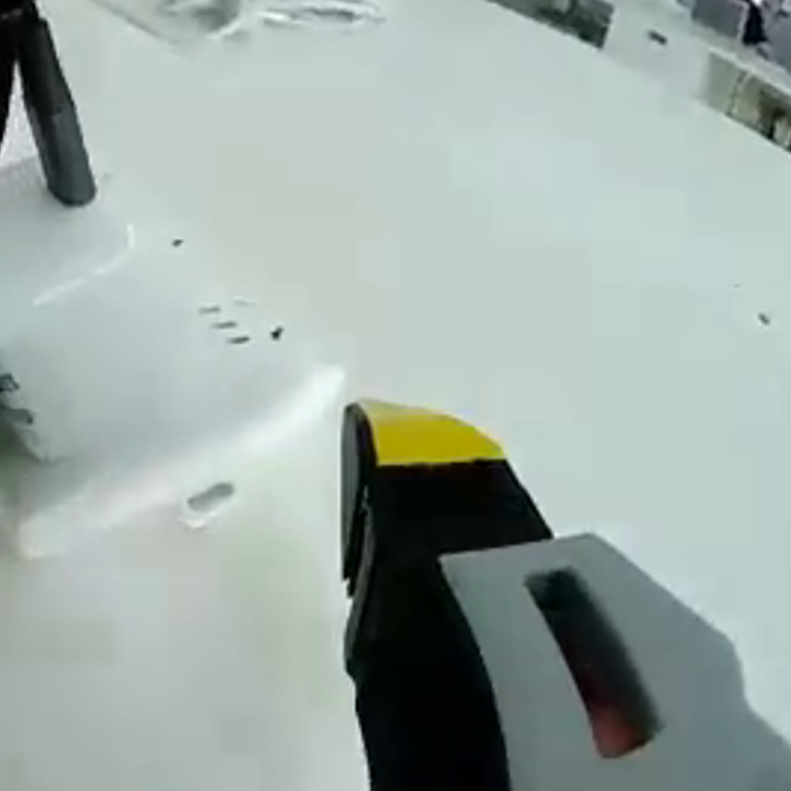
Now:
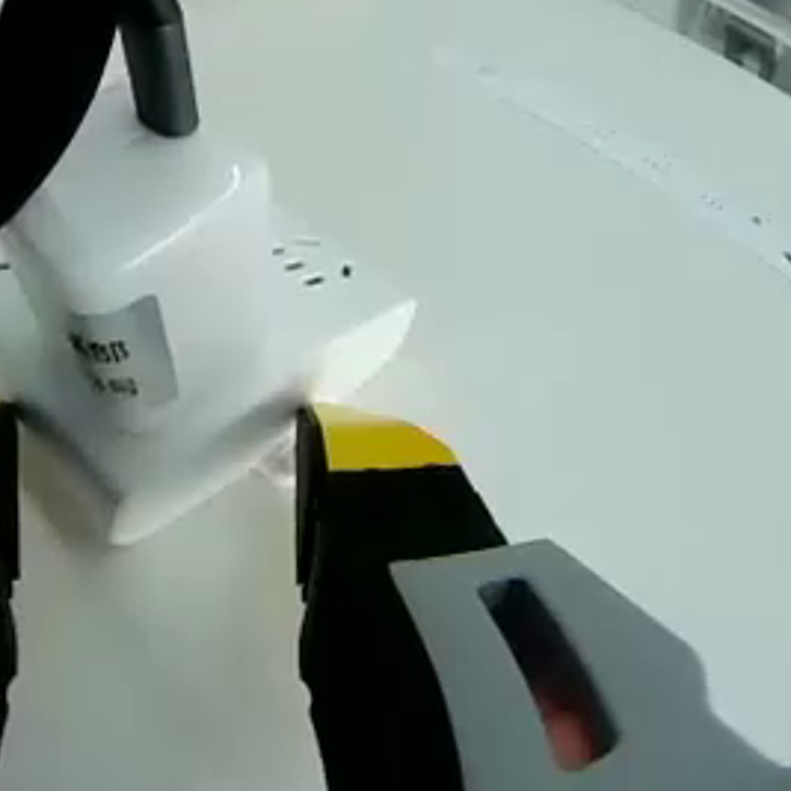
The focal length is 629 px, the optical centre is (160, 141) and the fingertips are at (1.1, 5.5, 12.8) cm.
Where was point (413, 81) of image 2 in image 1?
[401, 139]
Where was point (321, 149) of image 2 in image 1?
[297, 197]
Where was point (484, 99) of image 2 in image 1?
[469, 159]
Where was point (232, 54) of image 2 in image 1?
[236, 107]
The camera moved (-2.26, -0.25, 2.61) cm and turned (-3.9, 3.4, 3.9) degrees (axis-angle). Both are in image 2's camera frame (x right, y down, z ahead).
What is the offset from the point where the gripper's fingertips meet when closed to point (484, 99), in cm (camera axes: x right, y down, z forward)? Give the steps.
Same point in image 1: (469, 159)
Lens distortion: too large to triangulate
Depth: about 32.0 cm
Right of the camera: about 18.2 cm
Down from the camera: about -2.4 cm
From the fingertips = (right, down, depth) - fingertips = (18.2, -2.4, 32.0) - (1.1, 5.5, 12.8) = (17.1, -7.9, 19.2) cm
Is that point where the fingertips would close? no
